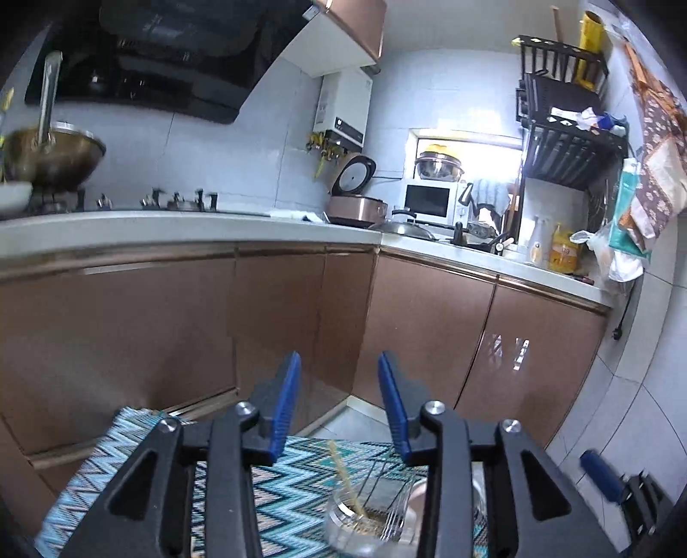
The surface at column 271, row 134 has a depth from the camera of 106.2 centimeters.
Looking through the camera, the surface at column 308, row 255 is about 66.3 centimeters away.
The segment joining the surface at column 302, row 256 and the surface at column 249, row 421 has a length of 58.9 centimeters.
